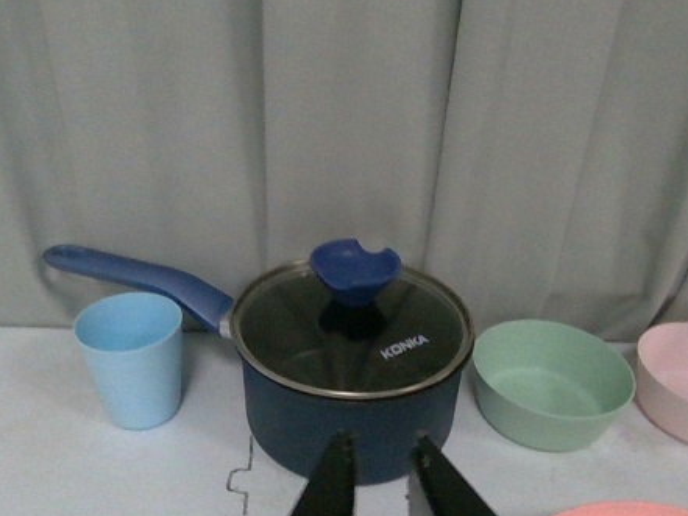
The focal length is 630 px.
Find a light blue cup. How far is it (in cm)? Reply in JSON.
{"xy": [141, 396], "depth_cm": 45.2}
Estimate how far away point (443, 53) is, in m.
0.411
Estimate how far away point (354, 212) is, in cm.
47.5
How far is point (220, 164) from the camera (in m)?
0.457
